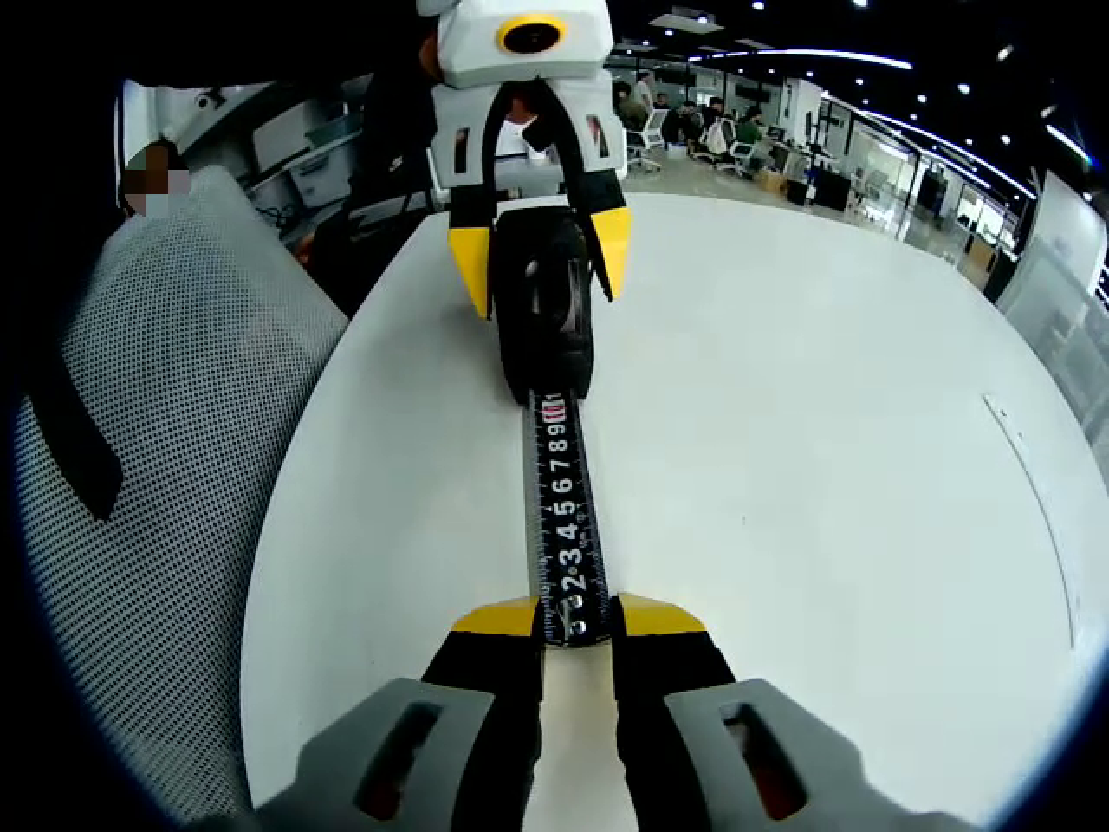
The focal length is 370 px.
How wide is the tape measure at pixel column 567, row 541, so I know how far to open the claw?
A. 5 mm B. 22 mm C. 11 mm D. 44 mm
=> B
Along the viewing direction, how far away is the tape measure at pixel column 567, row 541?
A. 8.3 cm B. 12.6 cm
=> B
